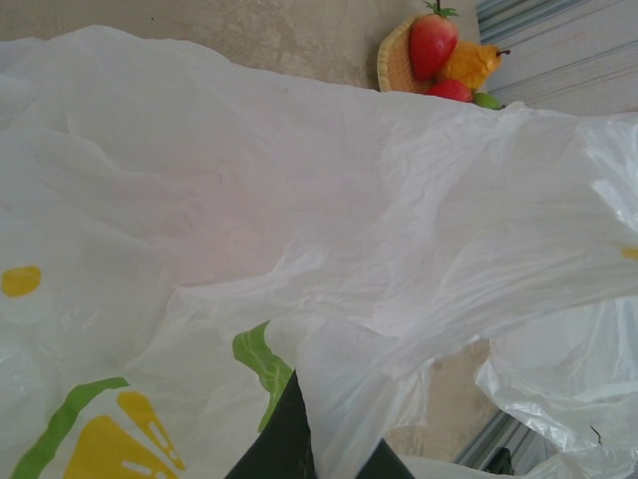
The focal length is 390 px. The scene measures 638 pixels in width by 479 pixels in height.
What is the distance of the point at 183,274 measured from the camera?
0.715 feet

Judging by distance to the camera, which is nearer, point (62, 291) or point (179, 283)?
point (62, 291)

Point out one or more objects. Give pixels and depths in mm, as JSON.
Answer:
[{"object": "tray", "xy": [391, 62], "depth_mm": 435}]

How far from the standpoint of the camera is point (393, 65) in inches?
17.40

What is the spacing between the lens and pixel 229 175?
9.09 inches

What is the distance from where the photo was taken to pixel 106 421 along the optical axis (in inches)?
6.70

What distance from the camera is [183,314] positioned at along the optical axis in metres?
0.210

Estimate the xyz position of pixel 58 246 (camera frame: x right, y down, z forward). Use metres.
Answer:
(-0.125, 0.005, 0.187)

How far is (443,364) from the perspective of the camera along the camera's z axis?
487mm

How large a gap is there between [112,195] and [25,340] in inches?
3.15

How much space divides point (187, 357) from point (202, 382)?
1.6 cm

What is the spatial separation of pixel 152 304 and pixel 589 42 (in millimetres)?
801

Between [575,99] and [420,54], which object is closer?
[420,54]

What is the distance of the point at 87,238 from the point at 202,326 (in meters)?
0.075

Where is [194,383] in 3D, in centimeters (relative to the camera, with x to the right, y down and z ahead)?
(-6.5, 7.9, 20.8)

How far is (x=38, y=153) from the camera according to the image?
187mm

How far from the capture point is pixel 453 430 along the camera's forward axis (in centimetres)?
48.7

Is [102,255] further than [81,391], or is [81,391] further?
[102,255]
